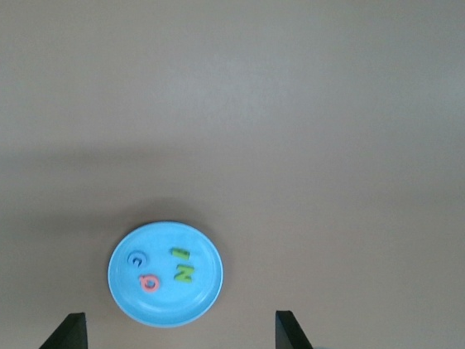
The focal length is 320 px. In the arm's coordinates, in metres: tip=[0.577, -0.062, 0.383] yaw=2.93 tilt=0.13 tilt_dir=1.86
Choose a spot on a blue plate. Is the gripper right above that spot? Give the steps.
Blue plate: pixel (165, 264)
Where the gripper would land: (178, 184)
Error right in the picture ≈ -0.027 m
Error up in the picture ≈ -0.144 m
Picture right, in the arm's axes = (cos(yaw), sin(yaw)) = (cos(2.93), sin(2.93)) = (-0.978, 0.210)
Picture up, in the arm's axes = (-sin(yaw), cos(yaw)) = (-0.210, -0.978)
Move = error right × picture right + error up × picture up = -0.027 × (-0.978, 0.210) + (-0.144) × (-0.210, -0.978) = (0.057, 0.135) m
New position = tip + move = (0.577, -0.062) + (0.057, 0.135) = (0.634, 0.073) m
Distance to move = √(0.057² + 0.135²) = 0.147 m
Lined up (within 0.02 m)? 0.147 ≥ 0.02, so no
